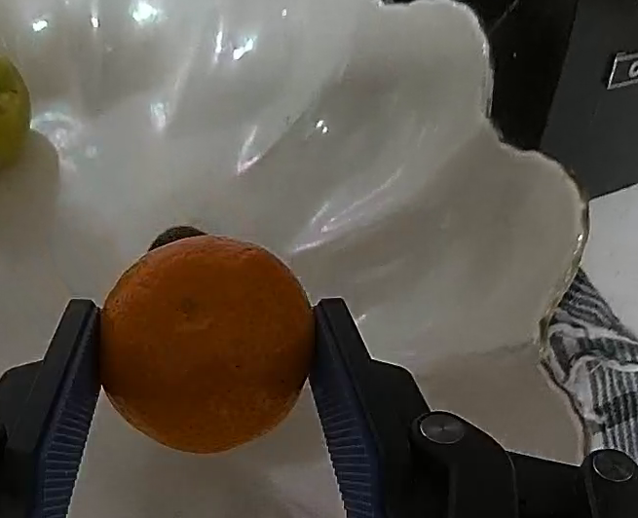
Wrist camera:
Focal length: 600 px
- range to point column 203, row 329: 0.106 meters
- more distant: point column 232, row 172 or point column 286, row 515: point column 232, row 172
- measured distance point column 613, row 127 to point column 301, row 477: 0.145 meters
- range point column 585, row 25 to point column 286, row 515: 0.151 meters
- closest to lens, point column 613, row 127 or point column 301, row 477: point column 301, row 477
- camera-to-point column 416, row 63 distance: 0.169 meters
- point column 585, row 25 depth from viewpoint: 0.142 meters
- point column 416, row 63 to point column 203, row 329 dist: 0.106 meters
